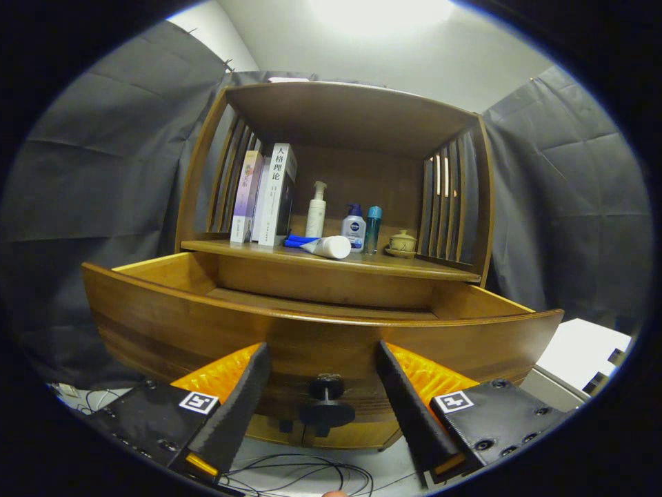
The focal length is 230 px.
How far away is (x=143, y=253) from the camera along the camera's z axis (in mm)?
633

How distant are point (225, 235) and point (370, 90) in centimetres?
48.8

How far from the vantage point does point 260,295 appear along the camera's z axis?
442 mm

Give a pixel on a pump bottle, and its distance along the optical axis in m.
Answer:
(314, 211), 0.573 m

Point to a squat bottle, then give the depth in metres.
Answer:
(353, 231), 0.574 metres

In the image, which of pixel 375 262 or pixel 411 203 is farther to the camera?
pixel 411 203

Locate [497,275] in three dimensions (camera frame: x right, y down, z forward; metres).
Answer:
(0.843, 0.146, 0.908)

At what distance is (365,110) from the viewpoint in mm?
426

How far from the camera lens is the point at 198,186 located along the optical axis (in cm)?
35.3

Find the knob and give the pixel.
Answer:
(326, 398)

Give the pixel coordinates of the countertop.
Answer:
(329,262)

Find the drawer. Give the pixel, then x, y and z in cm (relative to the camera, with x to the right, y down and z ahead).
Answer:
[322, 324], at (-0.5, 5.4, 13.4)

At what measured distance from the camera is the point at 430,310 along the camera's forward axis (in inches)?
17.75

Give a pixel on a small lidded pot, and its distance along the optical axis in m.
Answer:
(402, 241), 0.592 m

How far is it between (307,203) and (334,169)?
15.2 cm

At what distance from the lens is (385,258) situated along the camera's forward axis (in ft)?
1.620

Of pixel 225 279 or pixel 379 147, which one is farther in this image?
pixel 379 147

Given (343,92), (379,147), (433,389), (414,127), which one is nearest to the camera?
(433,389)

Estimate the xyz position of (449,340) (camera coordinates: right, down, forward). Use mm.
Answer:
(89, 78, 139)

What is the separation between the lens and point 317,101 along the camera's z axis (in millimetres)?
400

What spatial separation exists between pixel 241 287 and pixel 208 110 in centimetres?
111.3

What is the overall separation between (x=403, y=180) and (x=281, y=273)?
518 mm

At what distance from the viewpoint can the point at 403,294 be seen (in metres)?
0.449
